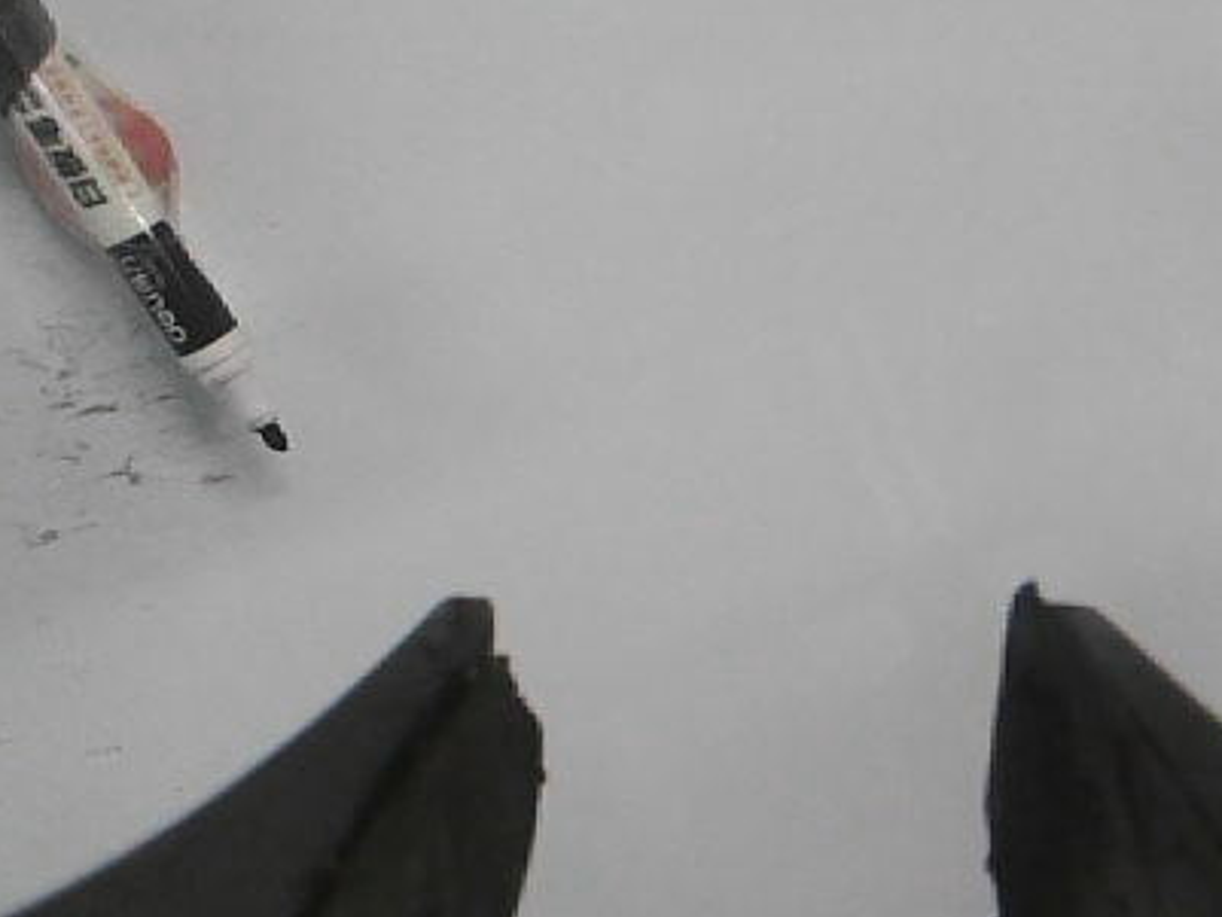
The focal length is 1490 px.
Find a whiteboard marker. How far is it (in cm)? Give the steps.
Position in the image: (92, 153)
Opposite edges: (40, 196), (154, 120)
Size in the image = sqrt((154 - 40)^2 + (196 - 120)^2) = 137 px
Physical size ≈ 2.8 cm
Depth = focal length * physical size / size in the image = 1490 * 2.8 / 137 = 30.5 cm
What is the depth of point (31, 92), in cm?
30.6
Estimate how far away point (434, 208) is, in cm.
36.3
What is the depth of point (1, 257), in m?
0.336
